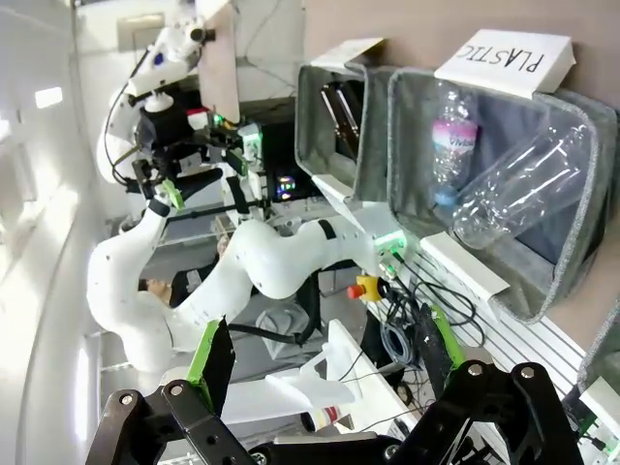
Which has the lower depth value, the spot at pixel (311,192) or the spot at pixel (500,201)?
the spot at pixel (500,201)

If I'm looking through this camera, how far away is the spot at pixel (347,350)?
~3.4 ft

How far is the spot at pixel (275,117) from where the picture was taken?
~5.9 ft

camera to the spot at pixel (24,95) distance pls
~7.4 ft

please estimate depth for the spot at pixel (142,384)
~9.6 ft

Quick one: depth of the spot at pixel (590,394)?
~0.7 ft

